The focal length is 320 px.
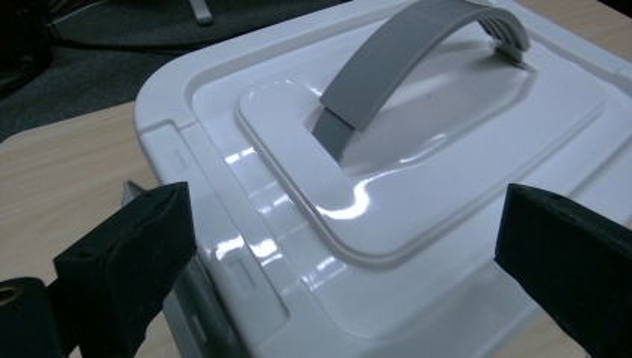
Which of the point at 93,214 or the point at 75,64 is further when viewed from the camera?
the point at 75,64

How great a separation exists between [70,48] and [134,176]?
57.50 inches

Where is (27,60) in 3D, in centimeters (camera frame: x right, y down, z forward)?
(-110.5, -45.5, 123.2)

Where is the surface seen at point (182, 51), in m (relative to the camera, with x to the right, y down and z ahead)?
(-0.565, -0.542, 1.366)

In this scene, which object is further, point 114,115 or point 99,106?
point 99,106

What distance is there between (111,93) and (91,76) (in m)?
0.13

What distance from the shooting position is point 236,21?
4.988 feet

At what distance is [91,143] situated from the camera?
28.6 cm

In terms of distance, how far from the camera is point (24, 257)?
226 millimetres

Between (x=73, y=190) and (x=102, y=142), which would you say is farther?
(x=102, y=142)

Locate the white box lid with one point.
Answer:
[416, 172]

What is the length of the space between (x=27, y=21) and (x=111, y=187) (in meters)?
1.42

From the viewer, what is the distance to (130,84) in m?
1.23

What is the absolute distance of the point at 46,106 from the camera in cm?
113.3

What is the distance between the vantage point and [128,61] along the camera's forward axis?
1.30m

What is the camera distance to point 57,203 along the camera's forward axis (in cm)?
25.1

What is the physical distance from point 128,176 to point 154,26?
1.49 m

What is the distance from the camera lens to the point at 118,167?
273 millimetres
